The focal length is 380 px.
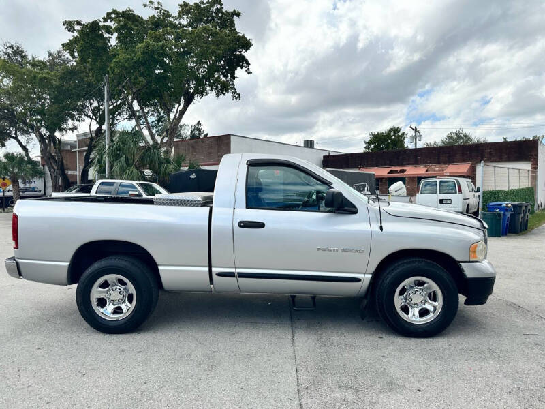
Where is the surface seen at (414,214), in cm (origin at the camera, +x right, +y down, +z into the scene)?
(144, 10, 391)

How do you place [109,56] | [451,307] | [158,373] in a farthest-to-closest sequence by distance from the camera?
[109,56] → [451,307] → [158,373]

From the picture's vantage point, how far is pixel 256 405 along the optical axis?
8.92ft

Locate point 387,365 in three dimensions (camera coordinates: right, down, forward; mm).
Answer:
(999, 1388, 3328)

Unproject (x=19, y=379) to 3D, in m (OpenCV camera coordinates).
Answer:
(-2.01, 1.39, 3.06)

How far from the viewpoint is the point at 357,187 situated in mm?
6207

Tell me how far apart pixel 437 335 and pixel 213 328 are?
2344mm

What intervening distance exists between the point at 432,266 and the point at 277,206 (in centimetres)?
165

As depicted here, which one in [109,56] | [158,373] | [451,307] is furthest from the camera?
[109,56]

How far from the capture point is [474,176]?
80.5 ft

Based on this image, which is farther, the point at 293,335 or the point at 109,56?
the point at 109,56

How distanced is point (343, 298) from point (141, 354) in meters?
2.82

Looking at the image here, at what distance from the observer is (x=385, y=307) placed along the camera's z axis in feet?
12.6

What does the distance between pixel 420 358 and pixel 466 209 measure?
1402cm

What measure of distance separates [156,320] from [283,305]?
157 cm

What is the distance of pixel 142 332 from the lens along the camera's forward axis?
405cm

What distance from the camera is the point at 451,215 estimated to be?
408cm

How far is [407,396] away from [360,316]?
5.44 ft

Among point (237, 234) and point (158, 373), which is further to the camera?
point (237, 234)

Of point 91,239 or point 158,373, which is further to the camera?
point 91,239

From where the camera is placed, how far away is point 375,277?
3.99 metres

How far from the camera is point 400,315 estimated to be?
3852 millimetres

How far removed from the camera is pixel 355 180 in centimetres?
2045
